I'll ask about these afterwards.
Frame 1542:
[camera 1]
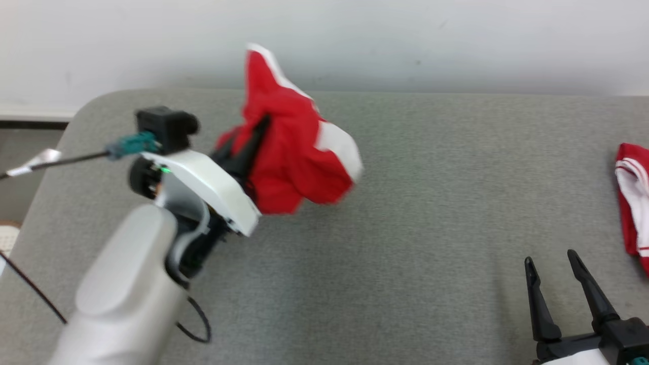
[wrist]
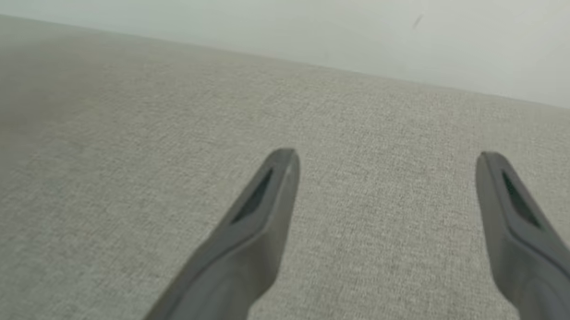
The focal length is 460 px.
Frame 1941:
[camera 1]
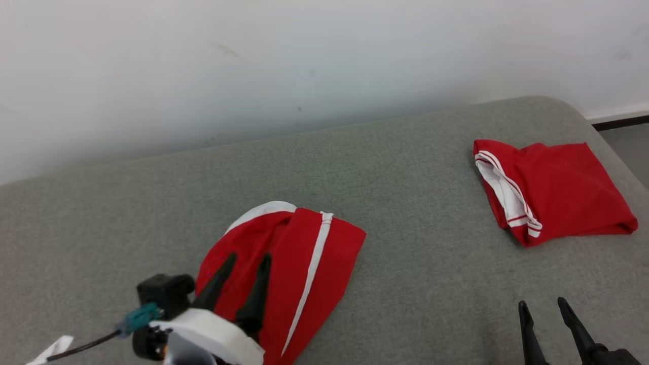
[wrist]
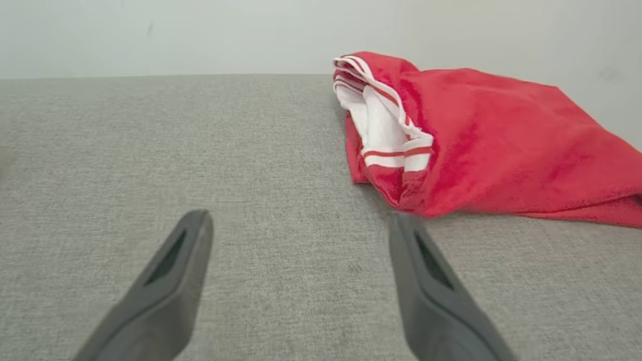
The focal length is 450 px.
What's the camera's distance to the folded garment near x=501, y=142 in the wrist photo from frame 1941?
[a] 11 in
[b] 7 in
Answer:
[a]
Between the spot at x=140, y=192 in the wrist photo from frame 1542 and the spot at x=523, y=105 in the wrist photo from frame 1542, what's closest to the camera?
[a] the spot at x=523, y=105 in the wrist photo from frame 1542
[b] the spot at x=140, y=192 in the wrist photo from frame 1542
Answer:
[b]
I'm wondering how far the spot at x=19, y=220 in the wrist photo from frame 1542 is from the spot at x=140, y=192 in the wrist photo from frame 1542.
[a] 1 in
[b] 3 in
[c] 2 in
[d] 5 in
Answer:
[c]
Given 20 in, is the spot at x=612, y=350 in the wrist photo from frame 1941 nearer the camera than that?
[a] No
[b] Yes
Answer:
[b]
